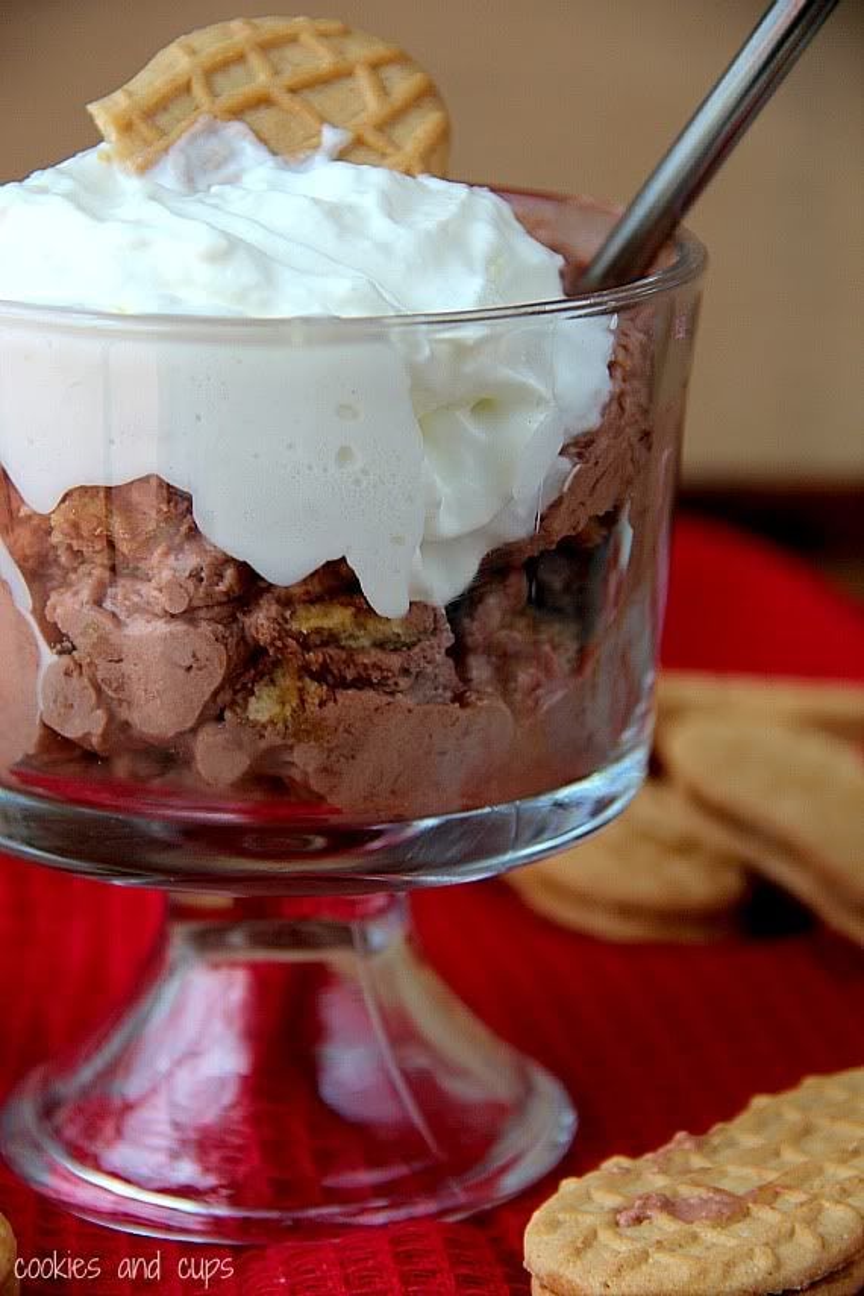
- How far into the scene is the lattice-patterned cookie at (x=284, y=94), counting from the camera? No need to be exact.
- Relative to the camera, the lattice-patterned cookie at (x=284, y=94) sits at a depth of 37 centimeters.
